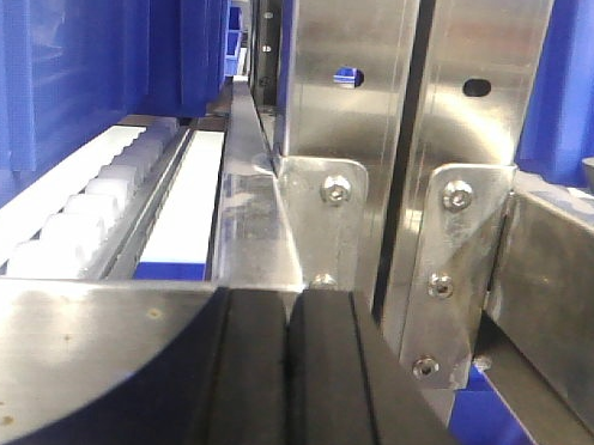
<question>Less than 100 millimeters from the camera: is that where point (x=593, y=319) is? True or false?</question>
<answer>false</answer>
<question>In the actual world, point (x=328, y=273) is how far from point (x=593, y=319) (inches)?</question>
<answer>4.4 inches</answer>
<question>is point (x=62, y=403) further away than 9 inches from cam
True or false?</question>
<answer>false</answer>
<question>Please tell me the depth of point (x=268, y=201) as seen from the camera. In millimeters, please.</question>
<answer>210 millimeters</answer>
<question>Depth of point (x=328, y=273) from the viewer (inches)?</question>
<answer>11.3 inches</answer>
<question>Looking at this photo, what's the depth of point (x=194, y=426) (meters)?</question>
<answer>0.067 meters</answer>
